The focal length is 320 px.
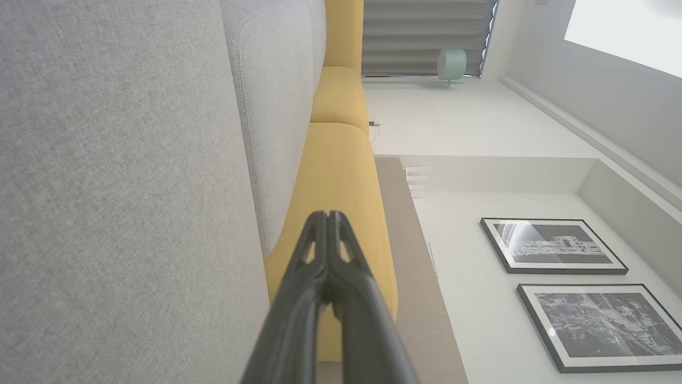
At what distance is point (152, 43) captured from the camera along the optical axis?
7.98 inches

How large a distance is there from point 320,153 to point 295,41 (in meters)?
0.53

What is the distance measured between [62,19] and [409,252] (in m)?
1.33

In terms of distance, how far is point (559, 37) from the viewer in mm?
2840

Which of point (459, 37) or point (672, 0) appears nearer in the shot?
point (672, 0)

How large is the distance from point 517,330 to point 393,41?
3.11 m

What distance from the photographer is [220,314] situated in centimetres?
31.7

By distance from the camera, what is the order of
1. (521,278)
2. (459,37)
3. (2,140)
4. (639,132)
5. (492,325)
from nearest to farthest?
(2,140), (492,325), (521,278), (639,132), (459,37)

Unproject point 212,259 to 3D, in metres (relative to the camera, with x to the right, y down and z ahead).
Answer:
(-0.121, 0.064, 0.295)

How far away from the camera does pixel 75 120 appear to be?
143 mm

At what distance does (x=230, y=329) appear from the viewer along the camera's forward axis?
1.129 ft

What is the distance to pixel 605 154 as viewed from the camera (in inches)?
84.89

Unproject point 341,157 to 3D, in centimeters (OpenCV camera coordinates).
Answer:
(0.3, -14.7, 137.6)

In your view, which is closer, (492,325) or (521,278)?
(492,325)

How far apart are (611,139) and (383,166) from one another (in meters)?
1.66

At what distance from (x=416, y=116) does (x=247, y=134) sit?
7.471 ft

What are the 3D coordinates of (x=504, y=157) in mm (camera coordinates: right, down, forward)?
(1052, -222, 2115)

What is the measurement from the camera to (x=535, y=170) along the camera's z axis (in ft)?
7.10

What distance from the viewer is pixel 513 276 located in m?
1.62

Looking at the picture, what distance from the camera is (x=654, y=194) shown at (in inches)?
70.17

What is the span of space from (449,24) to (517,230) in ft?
8.36

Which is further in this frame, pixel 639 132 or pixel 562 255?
pixel 639 132

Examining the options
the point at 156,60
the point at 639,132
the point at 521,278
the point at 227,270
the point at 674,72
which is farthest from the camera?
the point at 639,132
